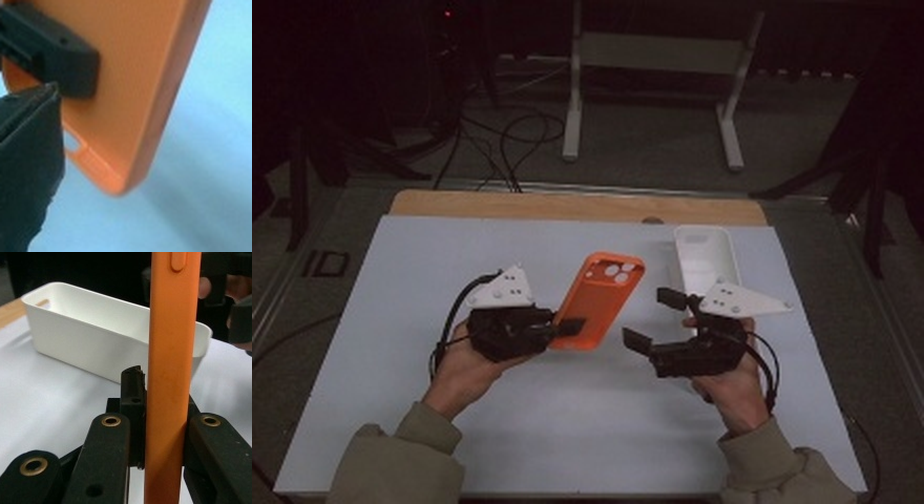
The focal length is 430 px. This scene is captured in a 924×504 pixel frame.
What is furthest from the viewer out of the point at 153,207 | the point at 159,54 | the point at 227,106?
the point at 227,106

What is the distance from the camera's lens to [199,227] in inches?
12.23

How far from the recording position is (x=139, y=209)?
0.339 meters

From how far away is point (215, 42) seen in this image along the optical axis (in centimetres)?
49.8

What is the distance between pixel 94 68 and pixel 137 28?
2.7 cm

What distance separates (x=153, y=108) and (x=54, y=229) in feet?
0.786

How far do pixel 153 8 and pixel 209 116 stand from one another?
0.943 ft

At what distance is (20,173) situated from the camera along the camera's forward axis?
7.9 cm

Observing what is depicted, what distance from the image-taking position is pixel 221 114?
0.396 meters

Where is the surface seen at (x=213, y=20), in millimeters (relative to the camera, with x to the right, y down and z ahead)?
(113, -136, 539)

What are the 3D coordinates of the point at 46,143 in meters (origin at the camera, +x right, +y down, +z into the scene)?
(-0.015, 0.003, 0.087)

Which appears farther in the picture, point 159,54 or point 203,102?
point 203,102

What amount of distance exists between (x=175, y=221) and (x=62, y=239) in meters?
0.085

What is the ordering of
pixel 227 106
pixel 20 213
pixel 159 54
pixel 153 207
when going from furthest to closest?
1. pixel 227 106
2. pixel 153 207
3. pixel 159 54
4. pixel 20 213

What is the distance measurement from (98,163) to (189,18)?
82 millimetres

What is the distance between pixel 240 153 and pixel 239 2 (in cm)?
28.9

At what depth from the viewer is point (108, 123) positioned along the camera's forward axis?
162 millimetres

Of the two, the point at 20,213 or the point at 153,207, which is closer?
the point at 20,213

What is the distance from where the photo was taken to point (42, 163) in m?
0.086

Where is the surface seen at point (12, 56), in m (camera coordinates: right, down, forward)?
(-0.039, -0.025, 0.161)

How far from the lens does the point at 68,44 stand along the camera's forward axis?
0.146 metres

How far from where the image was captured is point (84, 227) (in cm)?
34.1
